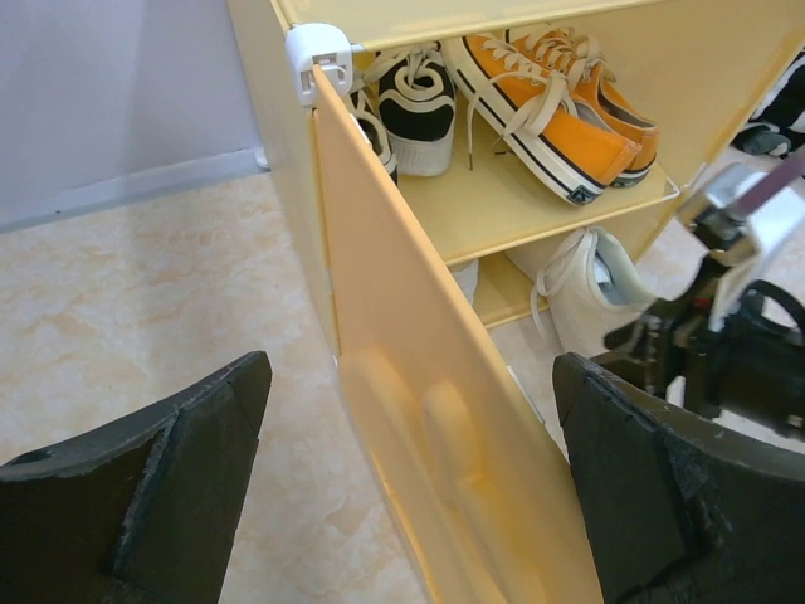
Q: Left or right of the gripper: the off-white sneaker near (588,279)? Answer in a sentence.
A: Compared with the jaws, the off-white sneaker near (588,279) is off to the right.
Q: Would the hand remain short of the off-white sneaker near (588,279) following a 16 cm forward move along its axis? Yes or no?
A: yes
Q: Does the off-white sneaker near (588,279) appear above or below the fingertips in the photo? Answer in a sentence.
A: The off-white sneaker near (588,279) appears above the fingertips in the photo.
